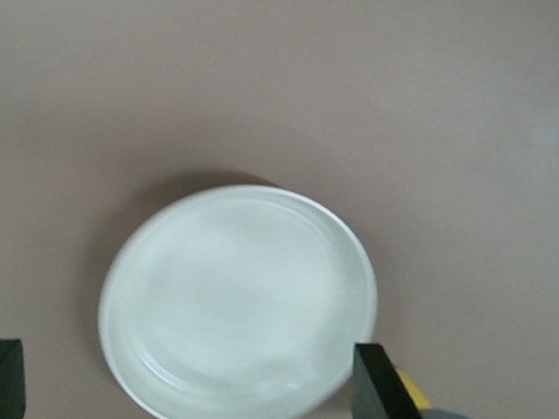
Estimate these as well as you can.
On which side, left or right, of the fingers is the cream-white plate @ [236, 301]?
right
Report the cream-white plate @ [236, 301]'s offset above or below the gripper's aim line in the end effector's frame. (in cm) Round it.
8 down
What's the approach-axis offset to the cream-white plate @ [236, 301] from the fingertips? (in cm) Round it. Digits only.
25
